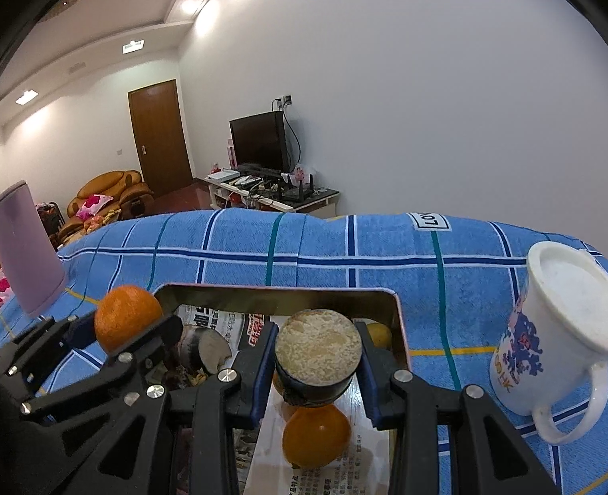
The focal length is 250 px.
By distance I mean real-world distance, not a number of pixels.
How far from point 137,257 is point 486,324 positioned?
1.311 ft

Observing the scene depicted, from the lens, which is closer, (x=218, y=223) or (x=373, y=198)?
(x=218, y=223)

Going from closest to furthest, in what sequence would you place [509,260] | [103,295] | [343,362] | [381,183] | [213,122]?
1. [343,362]
2. [509,260]
3. [103,295]
4. [381,183]
5. [213,122]

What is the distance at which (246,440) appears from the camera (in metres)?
0.117

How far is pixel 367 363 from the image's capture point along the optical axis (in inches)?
3.32

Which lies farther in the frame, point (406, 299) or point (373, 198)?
point (373, 198)

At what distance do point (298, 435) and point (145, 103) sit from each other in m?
4.745

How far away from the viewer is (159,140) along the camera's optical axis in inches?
135.76

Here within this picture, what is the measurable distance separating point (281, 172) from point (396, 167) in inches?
32.65

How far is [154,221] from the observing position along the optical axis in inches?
11.65

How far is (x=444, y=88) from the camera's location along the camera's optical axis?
2.466 ft

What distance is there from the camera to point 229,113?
2268 millimetres

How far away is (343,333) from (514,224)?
1079mm

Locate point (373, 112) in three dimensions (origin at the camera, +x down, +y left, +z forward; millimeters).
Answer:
(-700, -349, 1091)

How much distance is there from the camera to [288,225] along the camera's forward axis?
246 mm

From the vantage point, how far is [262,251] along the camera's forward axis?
0.235 m

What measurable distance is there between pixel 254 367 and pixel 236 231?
18.6 centimetres

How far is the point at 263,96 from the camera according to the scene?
5.671 feet

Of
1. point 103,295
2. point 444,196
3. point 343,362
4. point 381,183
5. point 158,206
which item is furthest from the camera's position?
point 158,206

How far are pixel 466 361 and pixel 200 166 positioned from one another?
13.832 feet

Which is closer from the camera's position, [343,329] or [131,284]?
[343,329]

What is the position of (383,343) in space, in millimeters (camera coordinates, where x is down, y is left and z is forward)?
(66, -55, 155)

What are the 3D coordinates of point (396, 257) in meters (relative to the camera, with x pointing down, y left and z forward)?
(0.008, -0.080, 0.202)
